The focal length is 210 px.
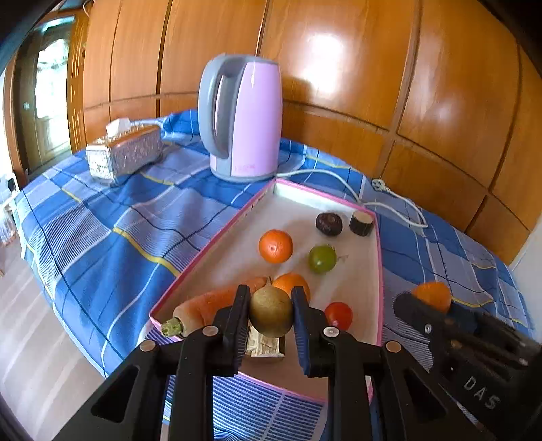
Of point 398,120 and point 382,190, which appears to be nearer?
point 398,120

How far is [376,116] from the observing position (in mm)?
409

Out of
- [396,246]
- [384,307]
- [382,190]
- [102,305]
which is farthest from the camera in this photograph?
[382,190]

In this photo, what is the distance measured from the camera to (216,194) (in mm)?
349

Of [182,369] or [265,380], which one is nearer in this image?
[182,369]

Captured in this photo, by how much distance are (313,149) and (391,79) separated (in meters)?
0.295

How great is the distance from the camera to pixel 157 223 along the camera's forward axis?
0.272 meters

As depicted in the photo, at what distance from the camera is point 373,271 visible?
0.237 meters

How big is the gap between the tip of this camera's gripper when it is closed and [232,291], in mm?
60

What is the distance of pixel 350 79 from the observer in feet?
1.230

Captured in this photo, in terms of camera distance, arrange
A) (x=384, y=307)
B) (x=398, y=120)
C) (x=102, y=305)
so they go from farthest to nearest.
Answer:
(x=398, y=120), (x=384, y=307), (x=102, y=305)

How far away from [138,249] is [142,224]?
0.165ft

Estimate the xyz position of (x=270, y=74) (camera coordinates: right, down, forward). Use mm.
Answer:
(2, -277, 278)

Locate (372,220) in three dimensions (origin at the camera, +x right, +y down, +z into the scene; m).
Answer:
(0.165, -0.025, 0.305)

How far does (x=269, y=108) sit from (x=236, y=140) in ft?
0.274

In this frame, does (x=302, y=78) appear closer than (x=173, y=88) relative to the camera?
Yes

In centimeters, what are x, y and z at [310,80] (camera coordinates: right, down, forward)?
(10.5, -39.3, 41.1)

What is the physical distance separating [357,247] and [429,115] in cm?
42.7

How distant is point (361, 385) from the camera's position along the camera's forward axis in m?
0.048

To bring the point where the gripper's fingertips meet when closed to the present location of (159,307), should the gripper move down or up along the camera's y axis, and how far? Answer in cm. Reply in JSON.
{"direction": "down", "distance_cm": 2.4}

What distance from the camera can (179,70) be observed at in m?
0.474

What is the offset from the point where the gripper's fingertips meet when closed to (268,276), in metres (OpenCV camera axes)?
(-0.001, 0.009, 0.095)

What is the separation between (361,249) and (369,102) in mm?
382

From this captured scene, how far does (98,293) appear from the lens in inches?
6.52

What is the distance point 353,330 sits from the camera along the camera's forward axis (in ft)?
0.608

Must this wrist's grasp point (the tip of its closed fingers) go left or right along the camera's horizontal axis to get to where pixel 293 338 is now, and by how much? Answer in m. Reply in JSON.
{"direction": "right", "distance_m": 0.023}

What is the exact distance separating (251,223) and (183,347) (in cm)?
23.5
